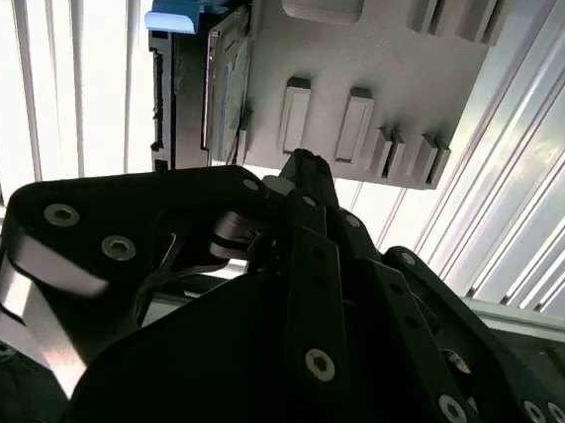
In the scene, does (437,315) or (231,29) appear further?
(231,29)

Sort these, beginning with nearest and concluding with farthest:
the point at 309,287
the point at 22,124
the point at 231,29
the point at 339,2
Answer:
1. the point at 309,287
2. the point at 339,2
3. the point at 231,29
4. the point at 22,124

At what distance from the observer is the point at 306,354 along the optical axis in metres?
0.07

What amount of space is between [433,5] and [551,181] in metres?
0.19

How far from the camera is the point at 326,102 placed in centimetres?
29.4

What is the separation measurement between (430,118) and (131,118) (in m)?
0.24

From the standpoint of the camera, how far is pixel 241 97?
0.870ft

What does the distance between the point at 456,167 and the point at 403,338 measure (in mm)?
285

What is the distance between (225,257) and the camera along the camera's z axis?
0.11m

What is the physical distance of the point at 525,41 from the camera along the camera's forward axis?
10.72 inches

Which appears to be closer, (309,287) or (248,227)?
(309,287)

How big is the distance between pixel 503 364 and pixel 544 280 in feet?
1.23

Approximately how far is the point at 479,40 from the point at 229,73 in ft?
0.57

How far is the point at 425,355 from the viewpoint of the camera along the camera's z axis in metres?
0.08

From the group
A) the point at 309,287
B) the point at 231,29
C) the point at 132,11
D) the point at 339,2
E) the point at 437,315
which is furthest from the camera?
the point at 132,11

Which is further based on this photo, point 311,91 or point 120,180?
point 311,91

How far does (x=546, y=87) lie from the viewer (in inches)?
11.41

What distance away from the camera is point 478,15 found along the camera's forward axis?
0.25 m

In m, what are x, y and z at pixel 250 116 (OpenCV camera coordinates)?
(-0.024, -0.073, 0.296)

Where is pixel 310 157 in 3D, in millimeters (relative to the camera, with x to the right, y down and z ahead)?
(11, -22, 159)

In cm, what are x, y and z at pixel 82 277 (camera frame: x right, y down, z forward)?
(-3.5, 1.2, 6.9)

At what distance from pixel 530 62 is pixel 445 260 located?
0.620 feet

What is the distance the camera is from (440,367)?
0.08 meters
